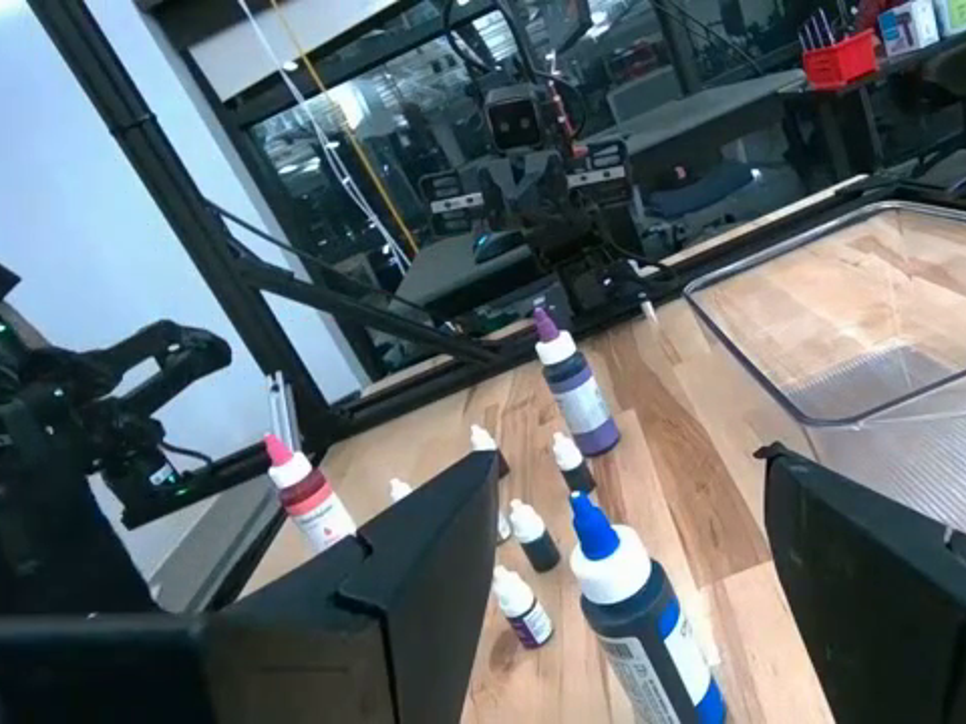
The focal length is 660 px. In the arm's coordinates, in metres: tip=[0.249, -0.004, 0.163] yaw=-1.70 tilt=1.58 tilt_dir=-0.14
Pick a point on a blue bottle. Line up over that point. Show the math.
Blue bottle: at (634, 614)
Spot straight below the gripper: below the picture
Offset right in the picture ≈ -0.034 m
Offset up in the picture ≈ 0.093 m
Picture right, in the arm's axes = (cos(yaw), sin(yaw)) = (cos(-1.70), sin(-1.70)) = (-0.129, -0.992)
Picture up, in the arm's axes = (-sin(yaw), cos(yaw)) = (0.992, -0.129)
Move = offset right * picture right + offset up * picture up = -0.034 * (-0.129, -0.992) + 0.093 * (0.992, -0.129) = (0.097, 0.022) m
New position = tip + move = (0.249, -0.004) + (0.097, 0.022) = (0.346, 0.018) m
Distance to move = sqrt(0.097^2 + 0.022^2) = 0.099 m
Lined up to begin with (within 0.02 m)? 0.099 >= 0.02, so no
